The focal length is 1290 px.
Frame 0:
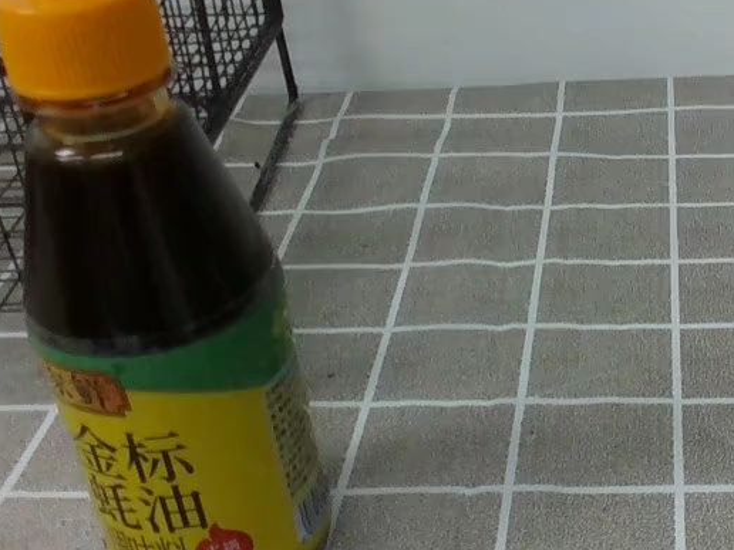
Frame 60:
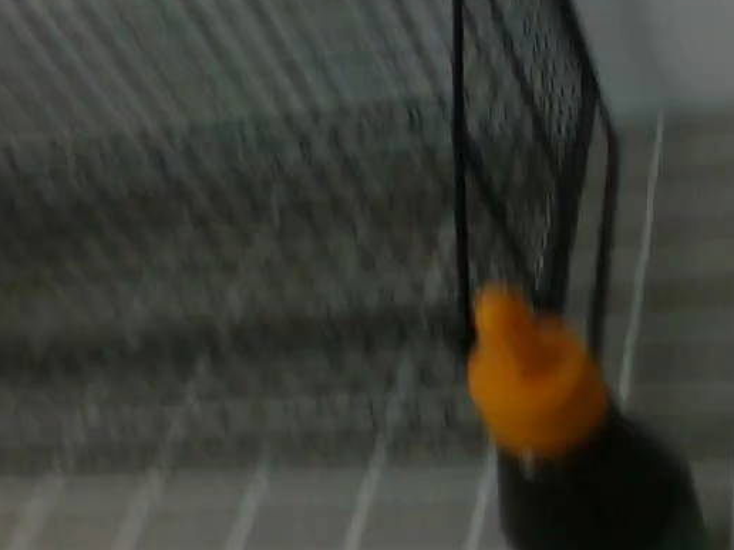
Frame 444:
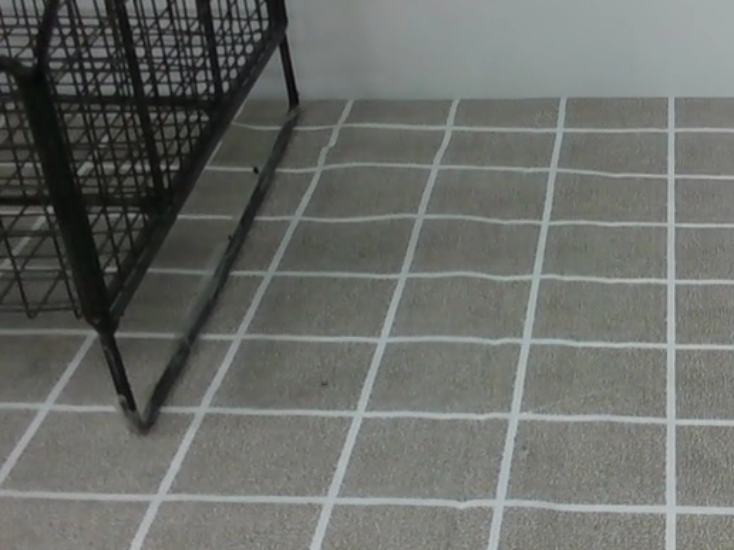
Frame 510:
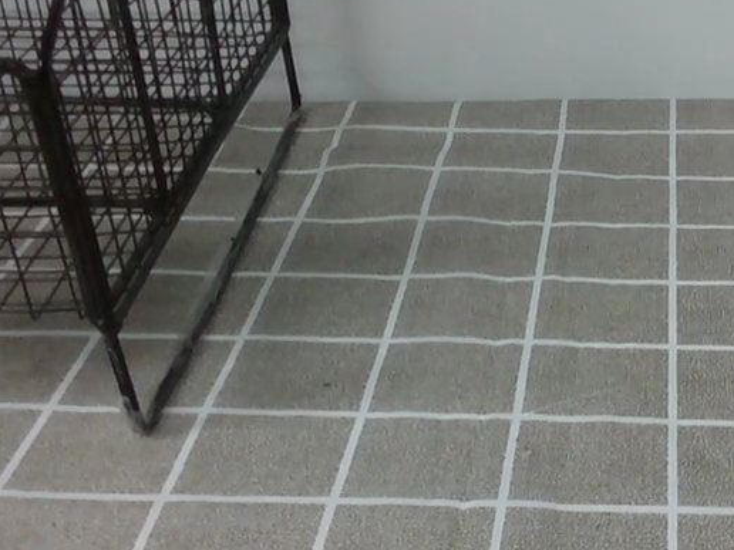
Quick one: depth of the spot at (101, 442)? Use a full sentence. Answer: The z-distance from the camera to the spot at (101, 442) is 16.0 inches.
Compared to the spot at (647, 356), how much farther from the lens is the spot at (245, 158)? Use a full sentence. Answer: The difference in camera distance, the spot at (245, 158) minus the spot at (647, 356), is 5.5 inches.
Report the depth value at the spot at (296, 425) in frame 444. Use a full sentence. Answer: The spot at (296, 425) in frame 444 lies at roughly 15.8 inches from the camera.
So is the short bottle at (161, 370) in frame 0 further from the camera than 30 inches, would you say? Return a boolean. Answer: false
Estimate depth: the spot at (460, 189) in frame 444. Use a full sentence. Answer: The camera is separated from the spot at (460, 189) in frame 444 by 20.4 inches.
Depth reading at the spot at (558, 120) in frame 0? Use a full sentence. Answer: In camera coordinates, the spot at (558, 120) in frame 0 has a depth of 21.8 inches.
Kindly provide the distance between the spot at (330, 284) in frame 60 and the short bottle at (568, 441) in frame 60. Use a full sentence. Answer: Measured point to point, the spot at (330, 284) in frame 60 and the short bottle at (568, 441) in frame 60 are 11.1 inches apart.
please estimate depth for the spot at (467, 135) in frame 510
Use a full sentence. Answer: From where the picture was taken, the spot at (467, 135) in frame 510 is about 22.1 inches away.
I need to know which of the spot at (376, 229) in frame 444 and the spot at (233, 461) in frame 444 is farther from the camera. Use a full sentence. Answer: Between the spot at (376, 229) in frame 444 and the spot at (233, 461) in frame 444, the more distant from the lens is the spot at (376, 229) in frame 444.
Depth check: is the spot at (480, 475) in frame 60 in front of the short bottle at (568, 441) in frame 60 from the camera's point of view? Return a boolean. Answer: false
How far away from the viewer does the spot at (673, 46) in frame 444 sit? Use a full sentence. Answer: The range from the camera to the spot at (673, 46) in frame 444 is 22.4 inches.
